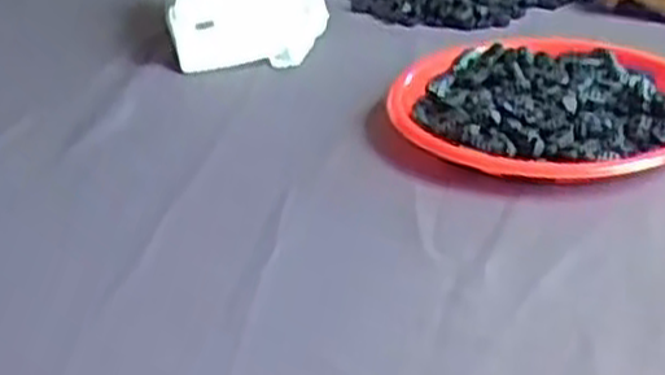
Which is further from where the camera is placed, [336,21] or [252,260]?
[336,21]

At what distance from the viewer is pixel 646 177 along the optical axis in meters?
0.627

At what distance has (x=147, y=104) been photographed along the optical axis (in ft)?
2.533

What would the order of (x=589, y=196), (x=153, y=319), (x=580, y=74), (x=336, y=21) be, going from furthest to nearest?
(x=336, y=21) > (x=580, y=74) > (x=589, y=196) > (x=153, y=319)

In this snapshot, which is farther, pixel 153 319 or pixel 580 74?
pixel 580 74

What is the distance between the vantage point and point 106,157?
69.3cm

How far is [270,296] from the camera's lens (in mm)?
544

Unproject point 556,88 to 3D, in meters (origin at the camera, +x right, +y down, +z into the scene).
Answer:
(0.165, -0.073, 0.731)

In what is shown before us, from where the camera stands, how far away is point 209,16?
2.752 feet

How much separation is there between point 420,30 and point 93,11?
362 millimetres

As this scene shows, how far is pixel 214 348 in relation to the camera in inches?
20.23

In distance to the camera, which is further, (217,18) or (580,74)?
(217,18)

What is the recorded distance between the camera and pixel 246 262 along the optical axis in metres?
0.575

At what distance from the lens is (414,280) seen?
56.2cm

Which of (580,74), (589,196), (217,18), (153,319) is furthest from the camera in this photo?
(217,18)

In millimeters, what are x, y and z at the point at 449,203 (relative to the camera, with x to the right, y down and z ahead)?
(74, 10, 631)

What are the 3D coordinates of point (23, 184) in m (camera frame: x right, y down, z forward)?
(-0.192, -0.002, 0.636)

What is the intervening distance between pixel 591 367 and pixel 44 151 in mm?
403

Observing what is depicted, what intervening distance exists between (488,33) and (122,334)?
0.506 m

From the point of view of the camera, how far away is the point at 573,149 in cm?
65.1

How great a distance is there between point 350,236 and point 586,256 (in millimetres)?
138

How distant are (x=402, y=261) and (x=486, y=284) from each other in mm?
53

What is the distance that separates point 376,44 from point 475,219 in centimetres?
33.5
